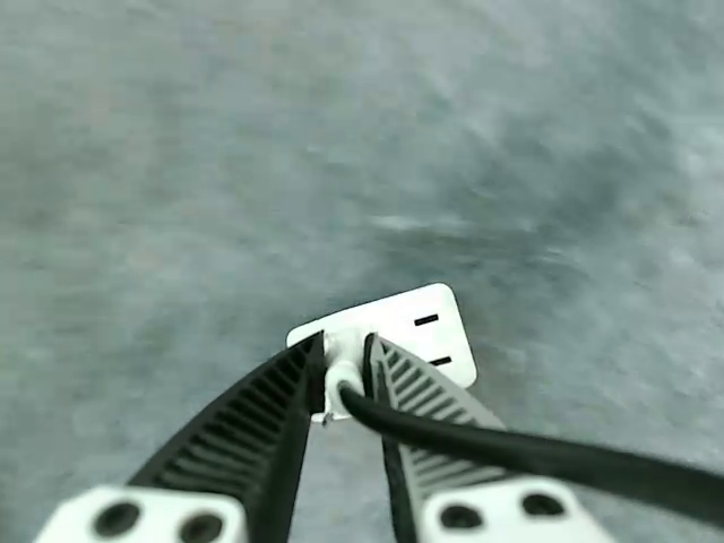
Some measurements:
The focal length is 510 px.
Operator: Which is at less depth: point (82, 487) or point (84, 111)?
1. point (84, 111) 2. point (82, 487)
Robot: 1
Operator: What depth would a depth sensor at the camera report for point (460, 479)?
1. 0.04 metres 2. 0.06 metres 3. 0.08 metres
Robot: 3
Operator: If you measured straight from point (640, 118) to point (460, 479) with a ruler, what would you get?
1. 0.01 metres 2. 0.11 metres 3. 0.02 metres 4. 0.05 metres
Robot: 2
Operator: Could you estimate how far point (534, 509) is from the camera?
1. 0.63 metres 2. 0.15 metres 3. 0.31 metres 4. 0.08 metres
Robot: 4
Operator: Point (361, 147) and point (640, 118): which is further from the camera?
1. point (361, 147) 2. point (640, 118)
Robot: 1
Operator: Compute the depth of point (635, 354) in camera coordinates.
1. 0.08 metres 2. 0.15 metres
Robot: 2
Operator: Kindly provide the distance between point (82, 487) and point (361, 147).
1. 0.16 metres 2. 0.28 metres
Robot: 1
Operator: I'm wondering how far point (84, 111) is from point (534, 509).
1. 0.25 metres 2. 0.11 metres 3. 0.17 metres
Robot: 3
